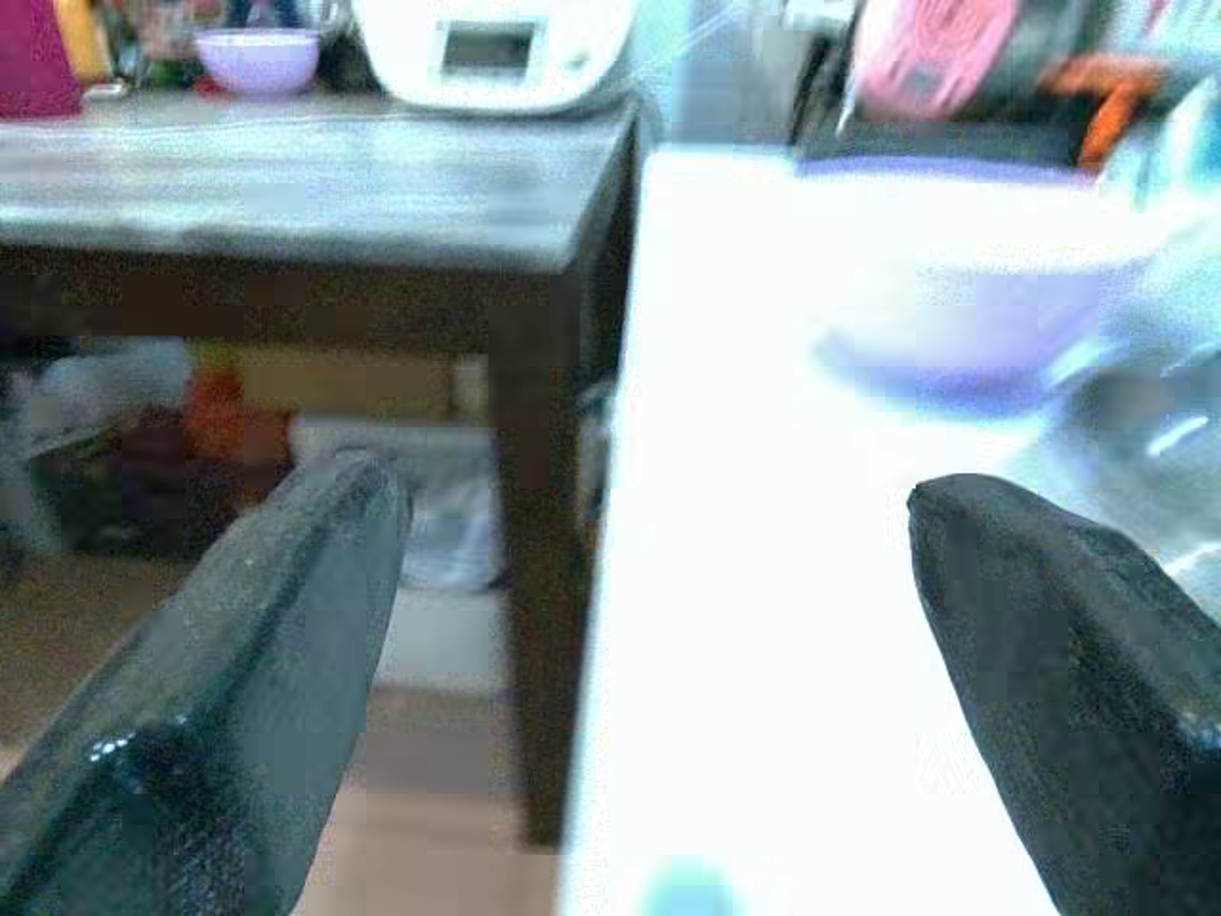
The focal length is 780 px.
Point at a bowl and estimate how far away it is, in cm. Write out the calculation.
Location: (252, 62)
Opposite edges: (201, 62), (317, 62)
Size in the image = 317 − 201 = 116 px
True size ≈ 13.0 cm
Depth = focal length × true size ÷ size in the image = 780 × 13.0 ÷ 116 = 87.4 cm
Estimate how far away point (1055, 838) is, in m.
0.073
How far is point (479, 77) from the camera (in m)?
0.784
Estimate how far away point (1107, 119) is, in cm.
60.7
